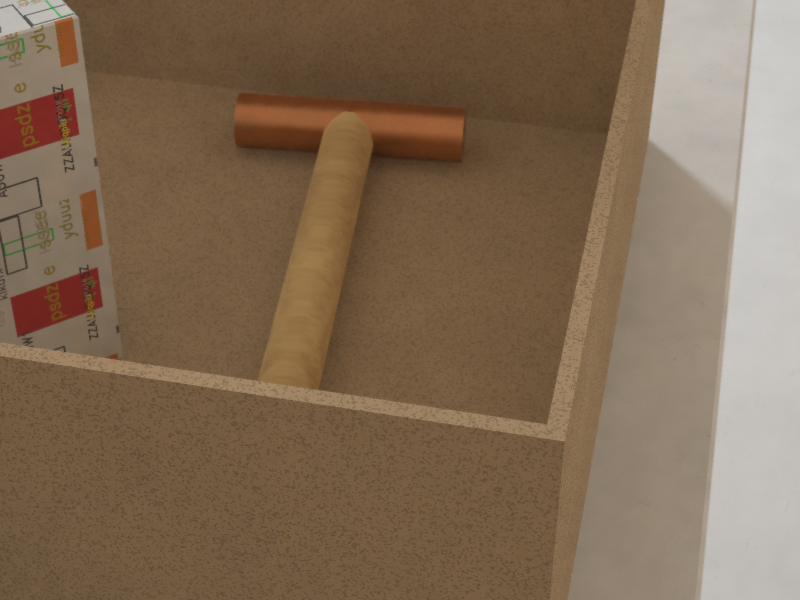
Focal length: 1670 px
what depth is point [243, 502] at
(Unit: cm) Round it. -> 46cm
Depth to point [331, 358], please. (Unit: cm) Round it. -> 70cm
Would you say point [144, 97] sits under 40cm away from the camera? (yes/no) -> No
